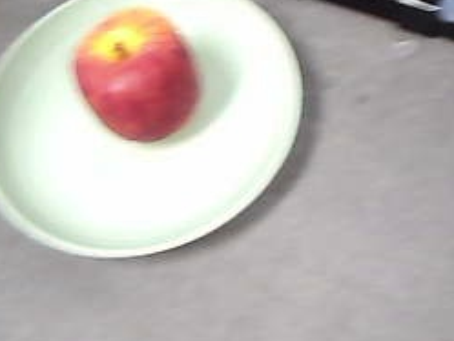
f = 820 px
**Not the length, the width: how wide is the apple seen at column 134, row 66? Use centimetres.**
~6.6 centimetres

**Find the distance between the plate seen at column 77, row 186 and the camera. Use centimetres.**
~50.4 centimetres

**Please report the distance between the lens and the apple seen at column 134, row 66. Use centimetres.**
~45.7 centimetres

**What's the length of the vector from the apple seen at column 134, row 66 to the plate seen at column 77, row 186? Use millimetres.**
~89 millimetres

